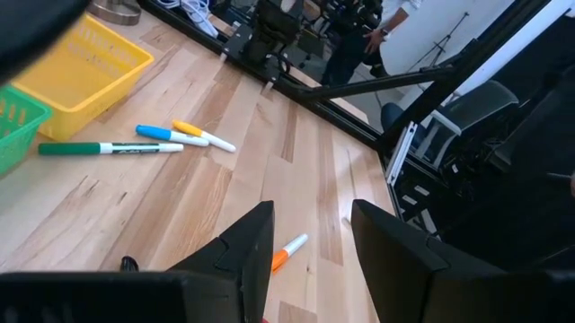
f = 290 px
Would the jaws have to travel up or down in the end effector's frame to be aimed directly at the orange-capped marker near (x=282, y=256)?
down
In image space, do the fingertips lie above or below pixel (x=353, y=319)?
above
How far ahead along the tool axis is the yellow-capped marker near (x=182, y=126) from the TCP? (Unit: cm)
about 27.2 cm
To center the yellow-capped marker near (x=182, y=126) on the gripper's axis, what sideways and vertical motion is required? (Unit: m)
0.149 m to the left and 0.026 m down
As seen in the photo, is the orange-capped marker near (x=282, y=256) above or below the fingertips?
below
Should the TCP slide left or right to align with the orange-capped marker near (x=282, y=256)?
left
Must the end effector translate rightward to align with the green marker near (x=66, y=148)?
nope
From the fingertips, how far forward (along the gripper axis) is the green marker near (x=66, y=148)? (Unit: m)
about 0.162 m
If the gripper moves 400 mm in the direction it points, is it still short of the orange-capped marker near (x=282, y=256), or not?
nope
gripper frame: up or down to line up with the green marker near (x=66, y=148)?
down
